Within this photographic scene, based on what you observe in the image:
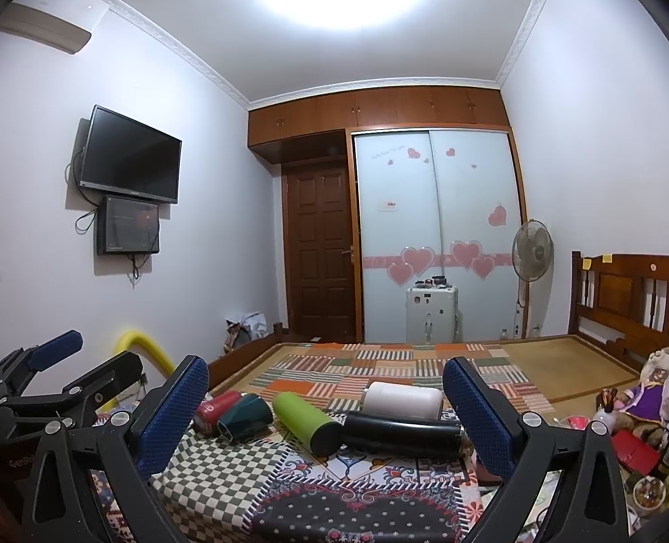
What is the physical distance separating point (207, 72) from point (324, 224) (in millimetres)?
1992

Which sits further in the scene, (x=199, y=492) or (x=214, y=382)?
(x=214, y=382)

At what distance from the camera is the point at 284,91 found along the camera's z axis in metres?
2.327

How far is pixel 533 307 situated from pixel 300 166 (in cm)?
280.7

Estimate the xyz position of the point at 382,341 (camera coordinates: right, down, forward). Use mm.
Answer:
(418, 608, 2365)

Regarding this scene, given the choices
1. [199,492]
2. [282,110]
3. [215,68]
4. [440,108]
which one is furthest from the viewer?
[282,110]

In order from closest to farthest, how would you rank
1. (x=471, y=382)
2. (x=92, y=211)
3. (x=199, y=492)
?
(x=471, y=382) < (x=199, y=492) < (x=92, y=211)

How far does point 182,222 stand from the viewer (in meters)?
1.660

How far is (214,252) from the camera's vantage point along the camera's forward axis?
79.68 inches

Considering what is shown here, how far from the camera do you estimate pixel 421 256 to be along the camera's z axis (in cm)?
226.8

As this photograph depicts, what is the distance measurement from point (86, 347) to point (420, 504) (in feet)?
4.648

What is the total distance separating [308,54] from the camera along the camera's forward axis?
5.729 ft

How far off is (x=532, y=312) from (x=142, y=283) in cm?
278.8

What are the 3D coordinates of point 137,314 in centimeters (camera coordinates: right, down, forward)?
(-107.5, 22.6, 124.2)

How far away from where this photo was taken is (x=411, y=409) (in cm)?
40.4

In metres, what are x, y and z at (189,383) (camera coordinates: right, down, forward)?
(-0.054, 0.042, 0.088)

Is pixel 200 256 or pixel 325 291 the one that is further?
pixel 325 291

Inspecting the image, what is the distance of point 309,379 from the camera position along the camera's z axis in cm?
112.3

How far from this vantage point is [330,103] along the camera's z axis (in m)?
2.333

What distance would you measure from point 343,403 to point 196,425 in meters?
0.582

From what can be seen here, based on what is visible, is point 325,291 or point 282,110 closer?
point 282,110

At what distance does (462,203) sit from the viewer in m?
2.153

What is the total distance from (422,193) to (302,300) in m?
1.742
